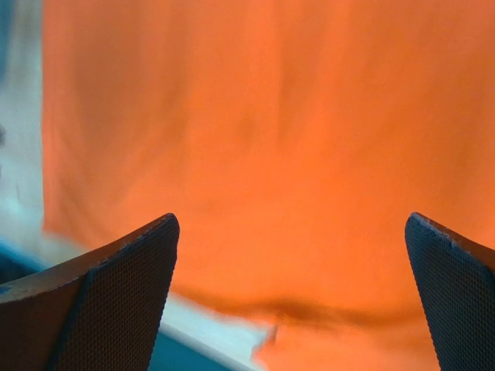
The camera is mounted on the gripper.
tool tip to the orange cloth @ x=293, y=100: 191mm
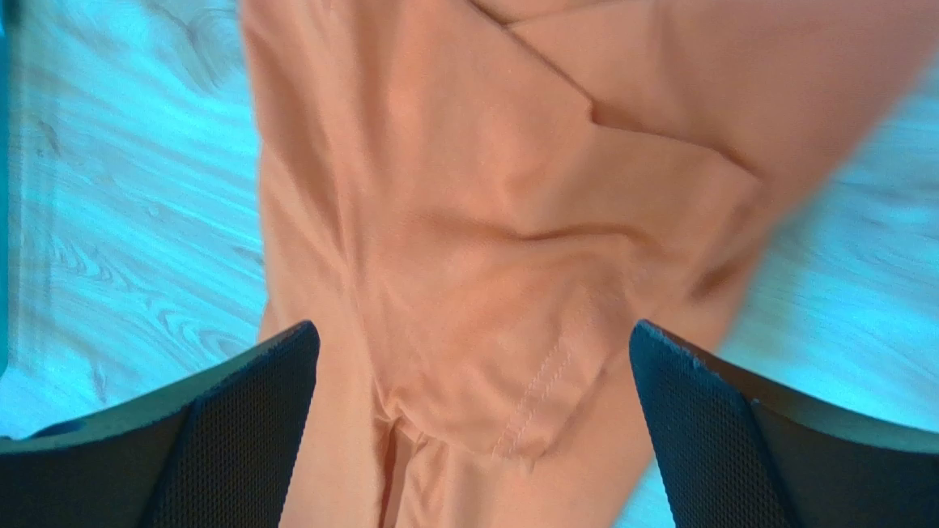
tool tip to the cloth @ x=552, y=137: 82mm
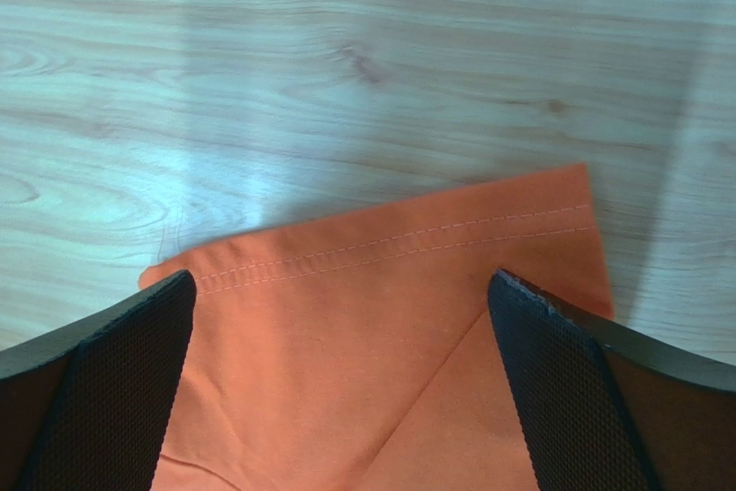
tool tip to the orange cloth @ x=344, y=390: 50mm
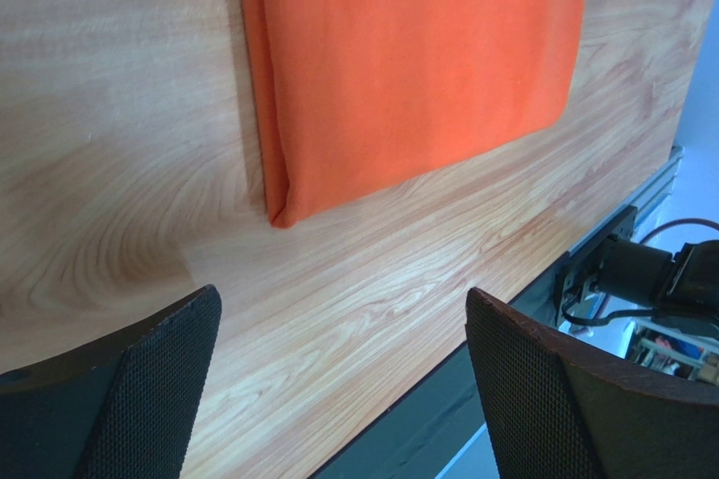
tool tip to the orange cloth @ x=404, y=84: 91mm
